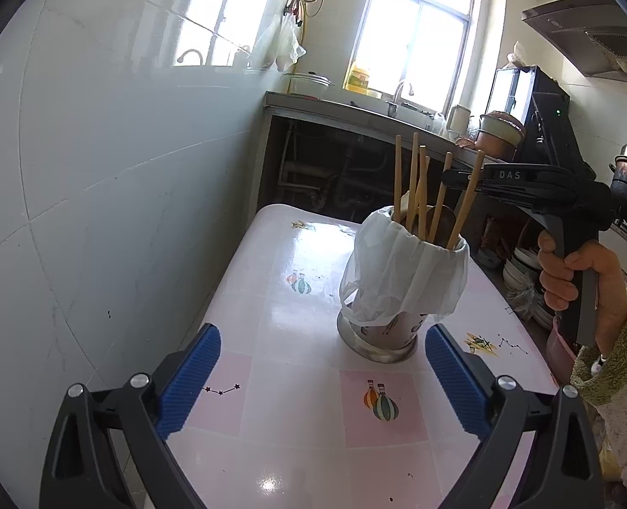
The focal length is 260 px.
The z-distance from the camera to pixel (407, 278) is 23.1 cm.
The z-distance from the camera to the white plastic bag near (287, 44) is 84.1 cm.
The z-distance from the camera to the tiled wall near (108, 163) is 29.6 cm.
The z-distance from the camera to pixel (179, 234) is 63.2 cm.
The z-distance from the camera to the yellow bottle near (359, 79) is 141.4 cm.
